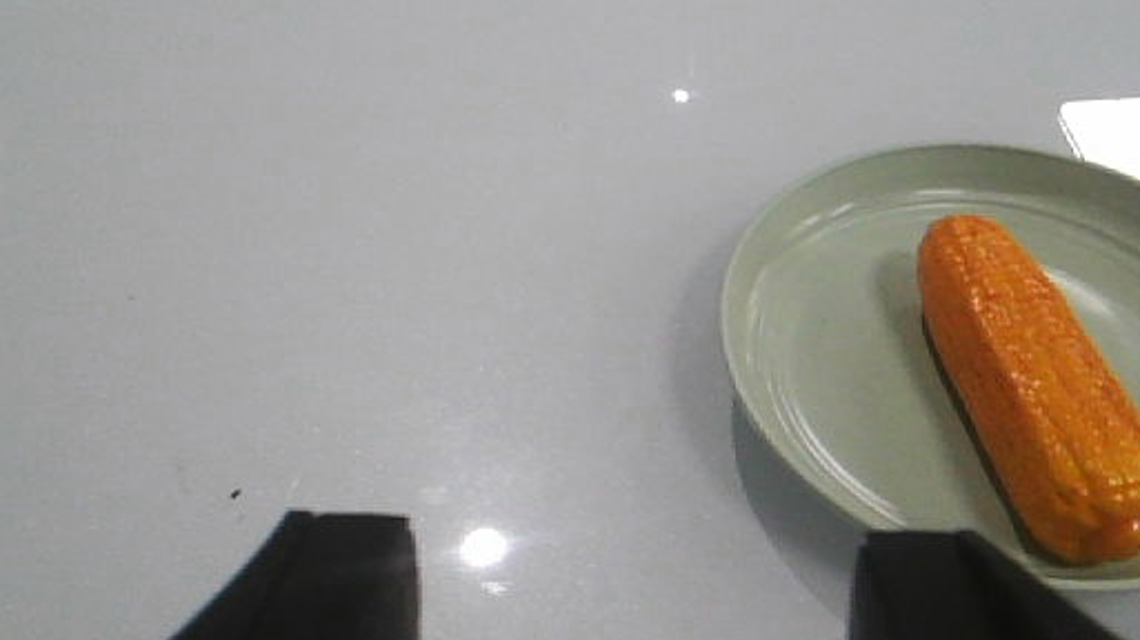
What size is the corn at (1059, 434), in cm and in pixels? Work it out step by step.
Actual size ≈ 12.9 cm
Edge pixels: (929, 231), (1137, 555)
Size in pixels = √((1137 - 929)² + (555 - 231)²) = 385 px
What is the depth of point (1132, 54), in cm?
52.0
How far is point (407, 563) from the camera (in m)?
0.107
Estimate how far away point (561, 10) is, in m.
0.543
